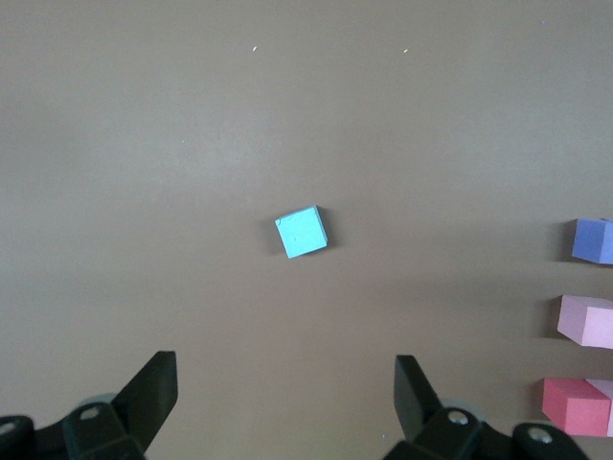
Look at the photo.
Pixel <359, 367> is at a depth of 24.3 in.
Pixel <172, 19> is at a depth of 22.3 in.
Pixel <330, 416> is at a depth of 24.9 in.
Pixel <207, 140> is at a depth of 23.1 in.
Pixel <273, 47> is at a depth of 22.1 in.
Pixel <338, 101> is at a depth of 22.3 in.
